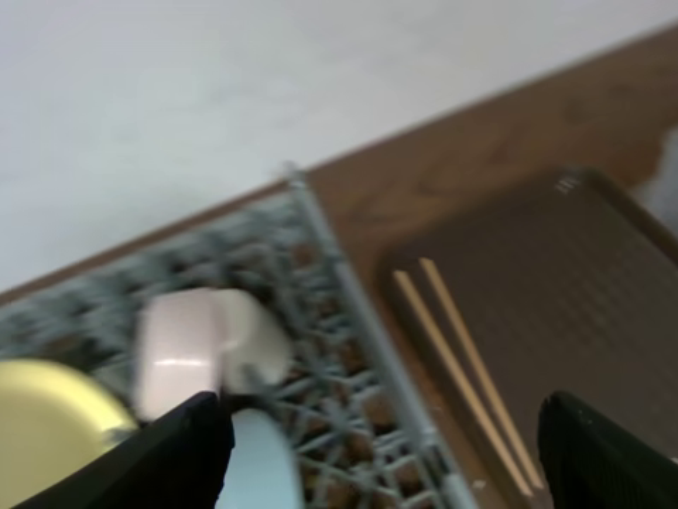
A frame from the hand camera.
**Question:** How far forward until the jaws are level with the yellow plate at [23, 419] in centimeters? Reply in plain English.
**Answer:** Measured along the approach axis, the fingertips are short of the yellow plate by 17.2cm.

**Question:** How far is the fingertip position from the brown tray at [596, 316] in centimeters? Reply in plain English.
**Answer:** The separation between the fingertips and the brown tray measures 41.8cm.

**Question:** Measure the sideways offset of the yellow plate from the jaws. In centimeters, please. Reply in plain English.
**Answer:** The left/right gap between the gripper fingers and the yellow plate measures 25.6cm left.

**Question:** What's the vertical misalignment between the gripper heading and the yellow plate, seen in the wrist cam in centimeters? Reply in plain English.
**Answer:** Viewed through the wrist-mounted camera, the yellow plate is displaced vertically from the gripper's boresight by 18.0cm down.

